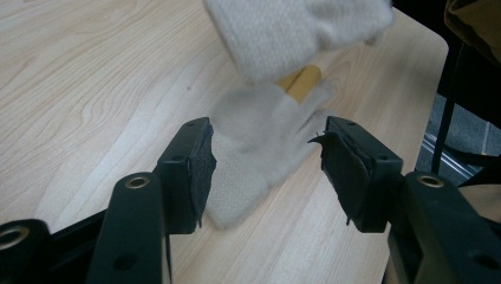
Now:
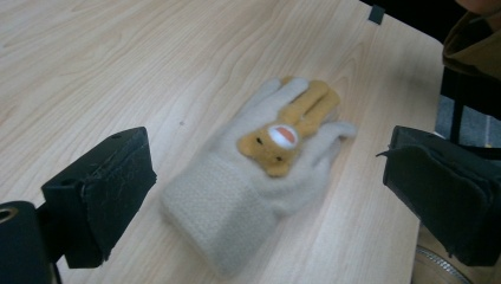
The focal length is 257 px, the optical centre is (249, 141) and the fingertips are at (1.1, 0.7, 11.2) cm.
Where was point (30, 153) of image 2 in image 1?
[45, 101]
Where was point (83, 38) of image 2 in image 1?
[100, 1]
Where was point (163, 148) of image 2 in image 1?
[170, 109]
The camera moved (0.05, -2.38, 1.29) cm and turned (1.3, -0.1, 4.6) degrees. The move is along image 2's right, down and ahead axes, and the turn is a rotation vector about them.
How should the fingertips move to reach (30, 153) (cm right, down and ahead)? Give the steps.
Match in image 1: (45, 101)
Lens distortion: small
With the camera's turn undone = (45, 101) rotated by (-1.3, 0.1, -4.6) degrees = (44, 123)
Shift in y = 123 − 153 = -30 px
Pixels from centre = 123 − 141 = -18 px
Depth = (focal length × move down − pixels from centre × move ahead) / shift = (257 × (-2.38) − (-18) × 1.29) / (-30) = (-611.66 − (-23.22)) / (-30) = -588.44 / (-30) = 19.6 cm
Right of the camera ≈ -16.9 cm
Down from the camera ≈ 0.9 cm
Offset = (right, down, depth) − fingertips = (-16.9, 0.9, 19.6) − (1.1, 0.7, 11.2) = (-18.0, 0.2, 8.4) cm
Would closing now pinch that exact spot? no
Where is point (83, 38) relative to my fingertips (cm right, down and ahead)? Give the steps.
Match in image 1: (100, 1)
Lens distortion: small
With the camera's turn undone = (100, 1) rotated by (-1.3, 0.1, -4.6) degrees = (92, 21)
Shift in y = 21 − 38 = -17 px
Pixels from centre = 21 − 141 = -120 px
Depth = (focal length × move down − pixels from centre × move ahead) / shift = (257 × (-2.38) − (-120) × 1.29) / (-17) = (-611.66 − (-154.8)) / (-17) = -456.86 / (-17) = 26.9 cm
Right of the camera ≈ -17.6 cm
Down from the camera ≈ -10.9 cm
Offset = (right, down, depth) − fingertips = (-17.6, -10.9, 26.9) − (1.1, 0.7, 11.2) = (-18.7, -11.6, 15.7) cm
Would closing now pinch that exact spot? no
